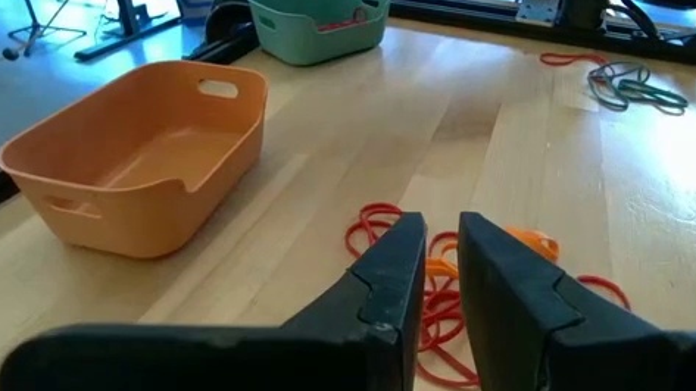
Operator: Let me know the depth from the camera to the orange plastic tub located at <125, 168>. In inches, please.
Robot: About 13 in.
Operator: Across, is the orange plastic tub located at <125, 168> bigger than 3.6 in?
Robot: Yes.
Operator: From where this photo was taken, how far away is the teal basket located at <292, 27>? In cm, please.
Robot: About 49 cm.
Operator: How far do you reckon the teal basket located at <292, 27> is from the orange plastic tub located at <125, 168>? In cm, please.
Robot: About 22 cm.
